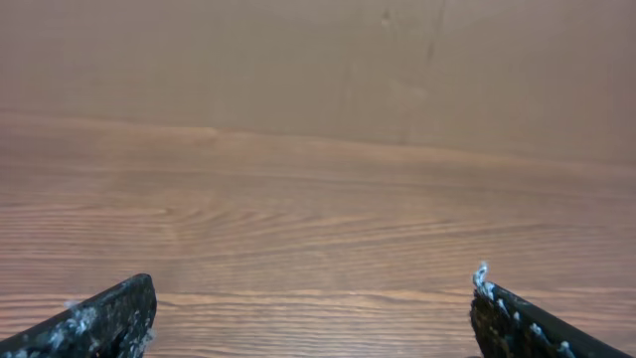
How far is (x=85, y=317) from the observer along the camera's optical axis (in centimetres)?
6.7

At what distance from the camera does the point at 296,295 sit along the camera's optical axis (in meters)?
0.30

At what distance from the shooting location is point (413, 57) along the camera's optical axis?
1.923ft

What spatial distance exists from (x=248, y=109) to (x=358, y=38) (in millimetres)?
231

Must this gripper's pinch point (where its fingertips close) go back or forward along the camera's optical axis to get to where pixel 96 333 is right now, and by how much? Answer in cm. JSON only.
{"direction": "back", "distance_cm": 2.5}

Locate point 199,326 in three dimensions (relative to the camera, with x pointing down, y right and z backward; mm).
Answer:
(119, -97, -259)

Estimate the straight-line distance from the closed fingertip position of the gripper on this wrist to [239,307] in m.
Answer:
0.21

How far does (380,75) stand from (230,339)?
19.70 inches

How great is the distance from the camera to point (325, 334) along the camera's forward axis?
270 millimetres

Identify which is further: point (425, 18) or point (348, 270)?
point (425, 18)

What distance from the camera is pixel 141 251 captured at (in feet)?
1.04

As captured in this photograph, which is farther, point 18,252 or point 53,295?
point 18,252

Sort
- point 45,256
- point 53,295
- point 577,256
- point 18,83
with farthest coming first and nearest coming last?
point 18,83
point 577,256
point 45,256
point 53,295

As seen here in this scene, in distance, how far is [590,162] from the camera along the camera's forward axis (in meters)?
0.74

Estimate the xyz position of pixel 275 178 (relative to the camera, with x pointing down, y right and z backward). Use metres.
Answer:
(-0.001, -0.063, -0.471)

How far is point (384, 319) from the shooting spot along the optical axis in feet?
0.96

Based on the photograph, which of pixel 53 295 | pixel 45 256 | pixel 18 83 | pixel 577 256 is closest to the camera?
pixel 53 295

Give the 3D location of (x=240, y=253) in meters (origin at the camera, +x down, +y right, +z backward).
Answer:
(0.076, -0.081, -0.336)

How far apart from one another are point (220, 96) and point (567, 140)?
2.487 feet

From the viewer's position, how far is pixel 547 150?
729mm

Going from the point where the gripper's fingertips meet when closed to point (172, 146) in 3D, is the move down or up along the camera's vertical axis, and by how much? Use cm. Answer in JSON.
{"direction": "up", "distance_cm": 8.6}

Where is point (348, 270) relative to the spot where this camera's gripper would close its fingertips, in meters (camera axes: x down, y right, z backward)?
(0.061, 0.031, -0.241)

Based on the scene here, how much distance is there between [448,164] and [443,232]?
0.734 feet

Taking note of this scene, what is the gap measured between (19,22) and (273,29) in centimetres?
37.6

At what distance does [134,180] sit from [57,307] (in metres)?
0.19

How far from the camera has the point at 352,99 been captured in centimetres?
61.0

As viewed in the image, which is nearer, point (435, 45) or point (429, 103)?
point (435, 45)
